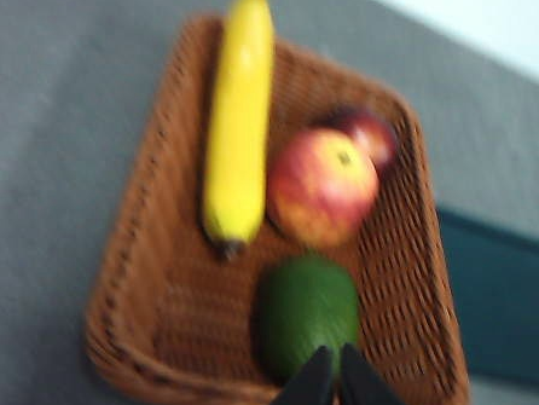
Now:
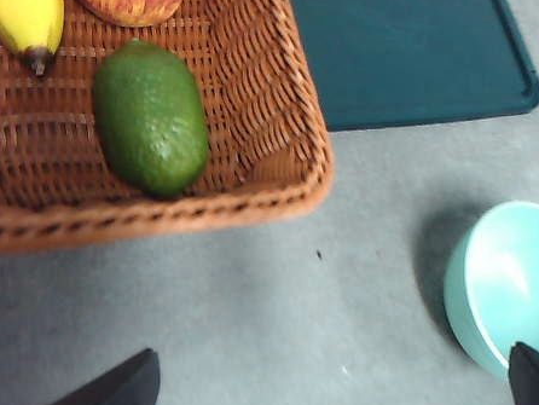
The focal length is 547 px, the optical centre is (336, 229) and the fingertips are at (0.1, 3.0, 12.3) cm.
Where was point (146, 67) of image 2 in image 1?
[323, 269]
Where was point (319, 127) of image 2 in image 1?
[461, 364]
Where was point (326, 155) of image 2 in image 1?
[465, 392]
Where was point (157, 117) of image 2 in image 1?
[322, 311]
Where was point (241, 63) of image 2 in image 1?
[386, 293]
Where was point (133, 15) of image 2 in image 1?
[313, 236]
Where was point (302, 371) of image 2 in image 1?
out of view
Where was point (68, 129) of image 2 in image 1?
[228, 314]
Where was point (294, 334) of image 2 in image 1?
out of view
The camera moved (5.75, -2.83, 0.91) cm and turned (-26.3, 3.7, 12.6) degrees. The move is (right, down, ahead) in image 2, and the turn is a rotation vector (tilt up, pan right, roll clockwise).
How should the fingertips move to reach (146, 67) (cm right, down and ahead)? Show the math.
Same point in image 1: (323, 269)
Lens distortion: small
With the camera's turn undone = (323, 269) rotated by (26.3, -3.7, -12.6) degrees = (265, 15)
Disparity in x = 265 − 146 = 119 px
Pixels from centre = 265 − 336 = -71 px
Depth = (focal length × move right − pixels from centre × move ahead) / disparity = (547 × 5.75 − (-71) × 0.91) / 119 = (3145.25 − (-64.61)) / 119 = 3209.86 / 119 = 27.0 cm
Right of the camera = (x − centre x) × depth / focal length = (146 − 336) × 27.0 / 547 = -9.4 cm
Down from the camera = (y − centre y) × depth / focal length = (67 − 229) × 27.0 / 547 = -8.0 cm
Offset = (right, down, depth) − fingertips = (-9.4, -8.0, 27.0) − (0.1, 3.0, 12.3) = (-9.5, -11.0, 14.7) cm
Between the fingers? no
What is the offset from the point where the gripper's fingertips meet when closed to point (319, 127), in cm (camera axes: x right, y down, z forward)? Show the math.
Same point in image 1: (461, 364)
Lens distortion: small
With the camera's turn undone = (461, 364) rotated by (26.3, -3.7, -12.6) degrees = (423, 84)
Disparity in x = 423 − 319 = 104 px
Pixels from centre = 423 − 336 = 87 px
Depth = (focal length × move right − pixels from centre × move ahead) / disparity = (547 × 5.75 − 87 × 0.91) / 104 = (3145.25 − 79.17) / 104 = 3066.08 / 104 = 29.5 cm
Right of the camera = (x − centre x) × depth / focal length = (319 − 336) × 29.5 / 547 = -0.9 cm
Down from the camera = (y − centre y) × depth / focal length = (127 − 229) × 29.5 / 547 = -5.5 cm
Offset = (right, down, depth) − fingertips = (-0.9, -5.5, 29.5) − (0.1, 3.0, 12.3) = (-1.0, -8.5, 17.2) cm
Between the fingers? no
